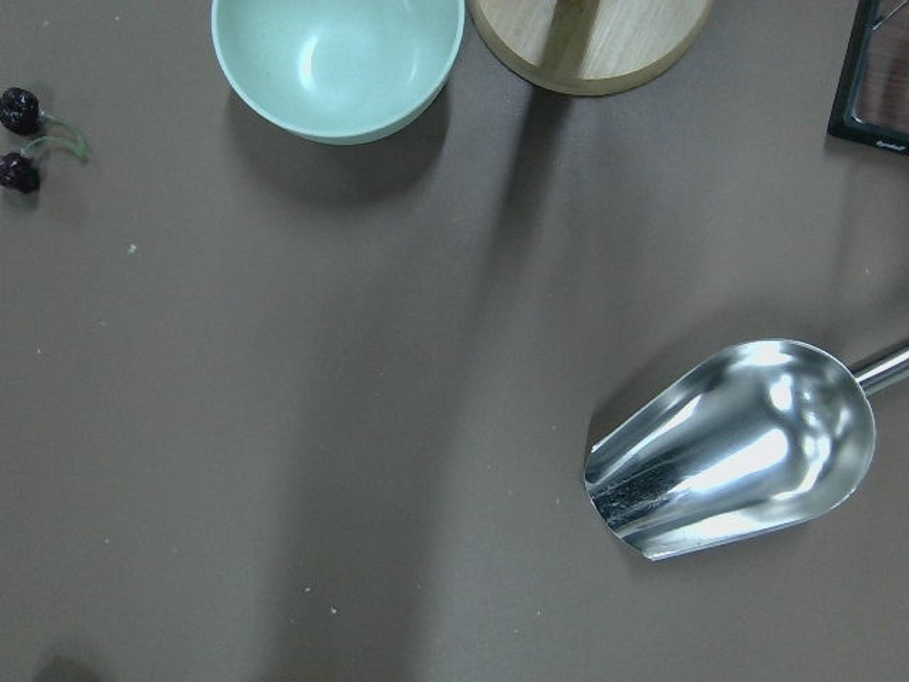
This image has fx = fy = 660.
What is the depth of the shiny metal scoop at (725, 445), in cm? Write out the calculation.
Actual size ~ 15.1 cm
Edge pixels: (586, 485), (870, 405)
Size in pixels = sqrt((870 - 586)**2 + (485 - 405)**2) = 295 px
Distance = focal length * actual size / size in pixels = 660 * 15.1 / 295 = 33.8 cm
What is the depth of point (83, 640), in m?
0.384
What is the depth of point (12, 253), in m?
0.401
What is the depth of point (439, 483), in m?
0.383
